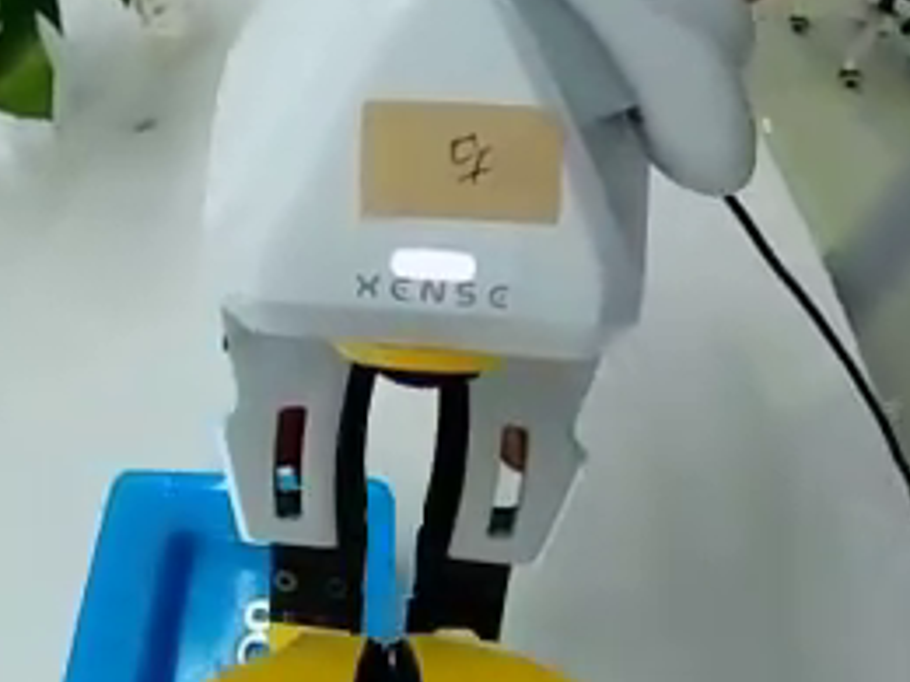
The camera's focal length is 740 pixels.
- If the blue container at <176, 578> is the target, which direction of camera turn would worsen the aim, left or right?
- Right
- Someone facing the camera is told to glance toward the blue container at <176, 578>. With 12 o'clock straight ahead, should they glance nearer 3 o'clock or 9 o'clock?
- 3 o'clock
